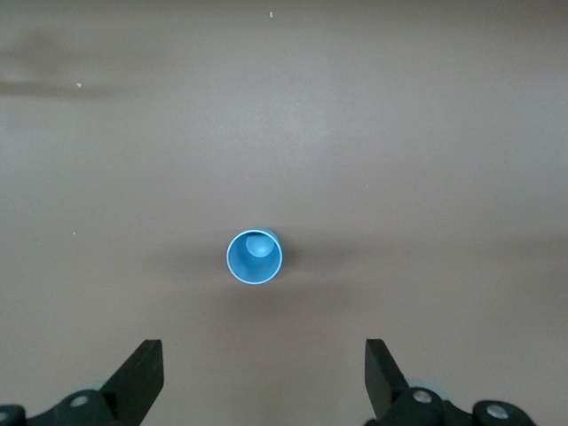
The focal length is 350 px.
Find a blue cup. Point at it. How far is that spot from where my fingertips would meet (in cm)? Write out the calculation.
Where the fingertips would meet: pixel (265, 346), depth ~ 16.4 cm
Blue cup: pixel (255, 250), depth ~ 59.3 cm
Ahead = object depth - fingertip depth = 59.3 - 16.4 = 42.9 cm
Right of the fingertips ~ -4.4 cm
Down from the fingertips ~ -0.4 cm
Distance = sqrt(ahead**2 + right**2 + down**2) = sqrt(42.9**2 + (-4.4)**2 + (-0.4)**2) = 43.1 cm
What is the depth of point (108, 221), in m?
0.584
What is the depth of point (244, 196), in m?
0.577
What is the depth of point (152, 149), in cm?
56.5
